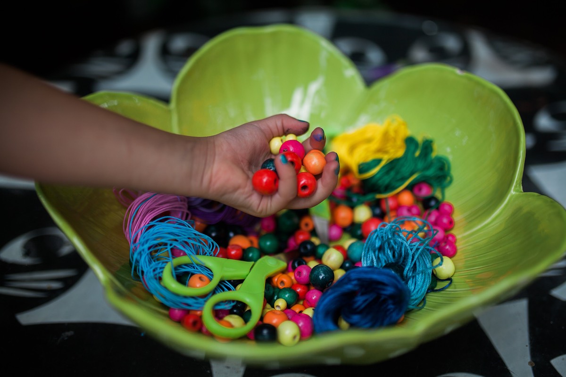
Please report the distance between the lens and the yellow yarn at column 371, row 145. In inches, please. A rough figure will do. 18 in
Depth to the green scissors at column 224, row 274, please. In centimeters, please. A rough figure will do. 38 cm
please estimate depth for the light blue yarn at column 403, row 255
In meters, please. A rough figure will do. 0.40 m
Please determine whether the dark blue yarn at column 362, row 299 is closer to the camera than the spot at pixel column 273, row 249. yes
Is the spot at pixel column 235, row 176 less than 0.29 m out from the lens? no
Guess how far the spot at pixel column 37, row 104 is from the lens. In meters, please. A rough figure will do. 0.32 m
